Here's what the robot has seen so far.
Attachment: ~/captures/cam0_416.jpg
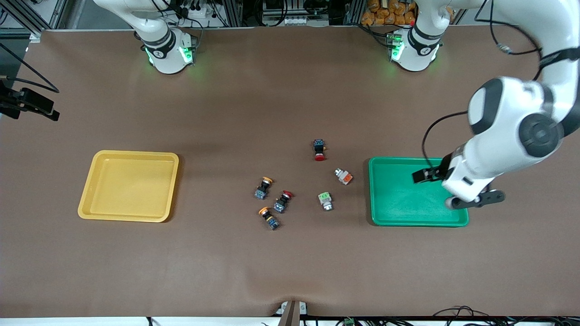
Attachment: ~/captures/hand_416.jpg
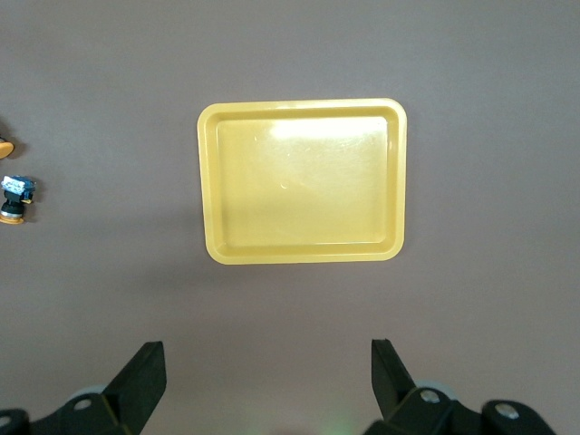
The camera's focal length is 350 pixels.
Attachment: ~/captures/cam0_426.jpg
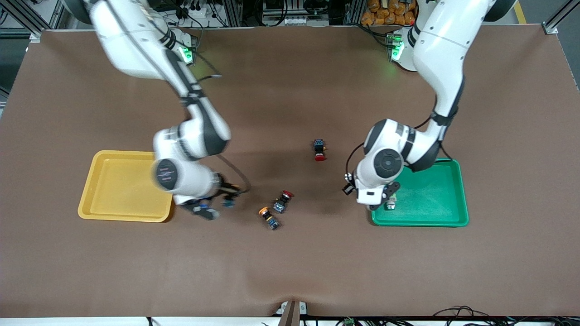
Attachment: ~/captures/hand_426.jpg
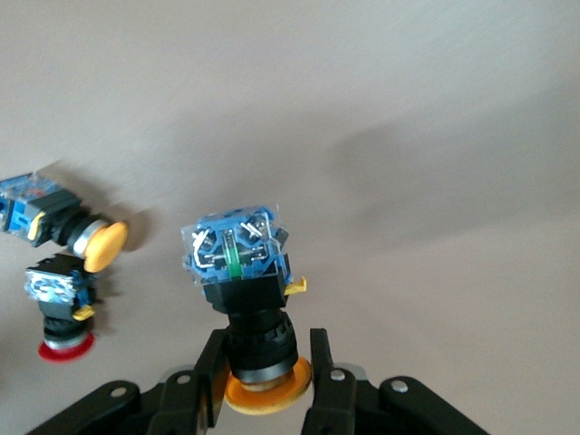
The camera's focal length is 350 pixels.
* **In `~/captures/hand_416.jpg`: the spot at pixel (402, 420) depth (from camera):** 9.3 centimetres
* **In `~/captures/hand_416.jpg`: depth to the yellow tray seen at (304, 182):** 59.5 centimetres
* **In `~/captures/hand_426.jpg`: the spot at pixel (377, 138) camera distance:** 21.6 centimetres
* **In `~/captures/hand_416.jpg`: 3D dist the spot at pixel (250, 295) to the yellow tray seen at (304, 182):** 22.7 centimetres
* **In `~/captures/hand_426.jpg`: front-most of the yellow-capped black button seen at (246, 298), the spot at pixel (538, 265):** the yellow-capped black button seen at (246, 298)
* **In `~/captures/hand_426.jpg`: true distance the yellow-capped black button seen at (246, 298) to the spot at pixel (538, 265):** 21.2 centimetres
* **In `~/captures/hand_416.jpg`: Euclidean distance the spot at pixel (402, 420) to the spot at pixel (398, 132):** 52.3 centimetres
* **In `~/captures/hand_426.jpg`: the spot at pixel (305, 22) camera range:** 19.8 centimetres
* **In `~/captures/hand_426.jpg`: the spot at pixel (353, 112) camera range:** 21.2 centimetres
